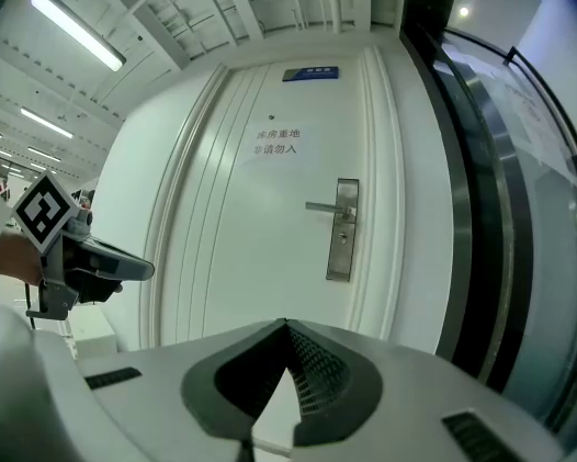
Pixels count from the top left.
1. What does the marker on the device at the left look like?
It is a black and white square pattern turned so that it stands on one corner.
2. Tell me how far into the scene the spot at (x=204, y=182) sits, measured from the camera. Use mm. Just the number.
703
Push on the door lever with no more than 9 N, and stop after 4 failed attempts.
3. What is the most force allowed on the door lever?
The most force allowed is 9 N.
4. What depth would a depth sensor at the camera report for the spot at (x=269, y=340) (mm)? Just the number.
80
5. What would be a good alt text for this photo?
A wide-angle view of a closed white door with a metal lever handle, seen from a gripper's camera.
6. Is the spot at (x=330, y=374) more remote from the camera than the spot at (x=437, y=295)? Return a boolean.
false
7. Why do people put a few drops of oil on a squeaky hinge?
The oil reduces the rubbing between the metal parts, so the hinge moves quietly.
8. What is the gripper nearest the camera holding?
nothing
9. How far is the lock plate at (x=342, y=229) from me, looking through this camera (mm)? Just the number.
517
